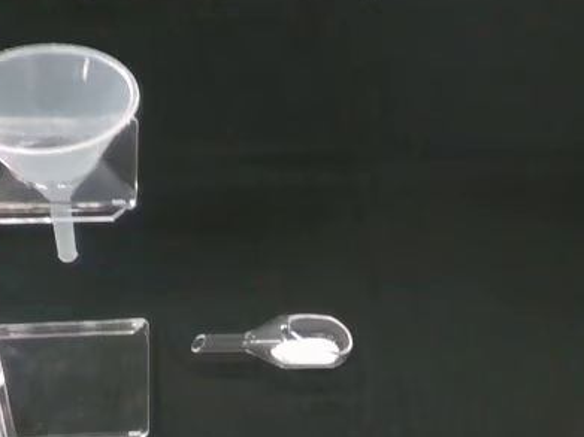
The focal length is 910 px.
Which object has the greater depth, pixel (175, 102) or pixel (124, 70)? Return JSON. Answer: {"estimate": "pixel (175, 102)"}
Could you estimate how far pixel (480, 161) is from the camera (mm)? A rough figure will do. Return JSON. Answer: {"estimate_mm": 784}
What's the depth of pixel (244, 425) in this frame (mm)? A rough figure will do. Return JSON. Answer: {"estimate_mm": 565}
